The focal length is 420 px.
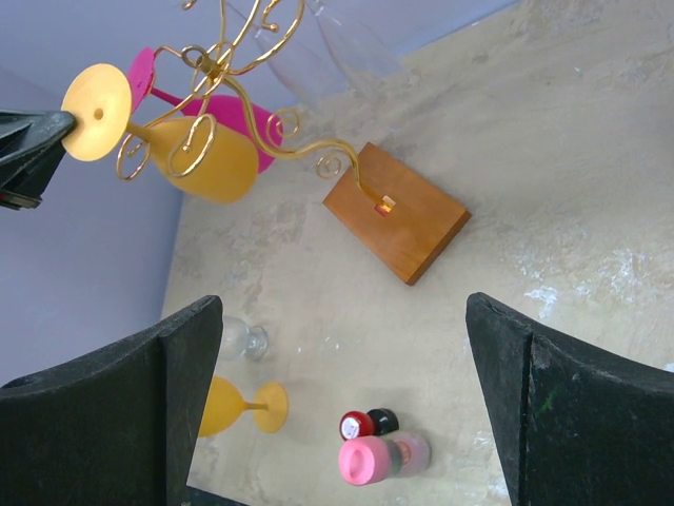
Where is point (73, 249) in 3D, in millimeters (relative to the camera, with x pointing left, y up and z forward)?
(539, 18, 814)

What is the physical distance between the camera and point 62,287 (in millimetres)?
787

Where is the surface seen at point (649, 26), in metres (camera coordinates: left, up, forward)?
(-0.343, 0.260, 0.459)

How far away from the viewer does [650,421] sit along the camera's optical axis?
60 millimetres

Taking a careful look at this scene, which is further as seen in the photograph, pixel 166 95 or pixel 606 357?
pixel 166 95

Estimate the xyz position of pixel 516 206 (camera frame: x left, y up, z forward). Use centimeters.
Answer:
(-20.6, 6.3, 49.1)

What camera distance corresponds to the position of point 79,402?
2.84 inches

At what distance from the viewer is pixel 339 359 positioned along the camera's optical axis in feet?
1.90

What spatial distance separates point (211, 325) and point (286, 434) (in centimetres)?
51.6

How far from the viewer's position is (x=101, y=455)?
7.8 centimetres

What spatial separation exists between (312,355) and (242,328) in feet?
0.42

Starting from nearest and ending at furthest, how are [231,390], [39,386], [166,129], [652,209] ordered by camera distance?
[39,386]
[166,129]
[652,209]
[231,390]

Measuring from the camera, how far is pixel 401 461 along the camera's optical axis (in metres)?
0.41

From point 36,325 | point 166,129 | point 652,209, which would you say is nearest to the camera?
point 166,129

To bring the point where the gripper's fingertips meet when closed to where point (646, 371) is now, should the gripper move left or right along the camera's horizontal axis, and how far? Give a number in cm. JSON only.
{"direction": "right", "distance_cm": 6.1}

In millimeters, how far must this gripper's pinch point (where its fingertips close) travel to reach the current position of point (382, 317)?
416

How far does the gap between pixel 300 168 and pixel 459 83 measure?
0.995 feet

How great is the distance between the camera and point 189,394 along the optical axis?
121 mm

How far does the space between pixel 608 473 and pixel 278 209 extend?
2.338 feet

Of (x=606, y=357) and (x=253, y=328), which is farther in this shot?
(x=253, y=328)

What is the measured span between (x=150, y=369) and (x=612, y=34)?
602 mm

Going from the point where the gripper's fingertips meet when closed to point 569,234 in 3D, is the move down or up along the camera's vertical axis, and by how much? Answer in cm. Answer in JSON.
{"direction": "up", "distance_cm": 4.2}

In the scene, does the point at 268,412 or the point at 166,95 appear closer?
the point at 166,95

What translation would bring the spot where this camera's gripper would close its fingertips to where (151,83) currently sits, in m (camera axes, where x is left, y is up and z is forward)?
(0.188, 0.187, 0.251)

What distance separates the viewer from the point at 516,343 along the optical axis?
107 mm

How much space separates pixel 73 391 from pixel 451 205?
491 millimetres

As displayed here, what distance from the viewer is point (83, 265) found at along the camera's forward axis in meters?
0.82
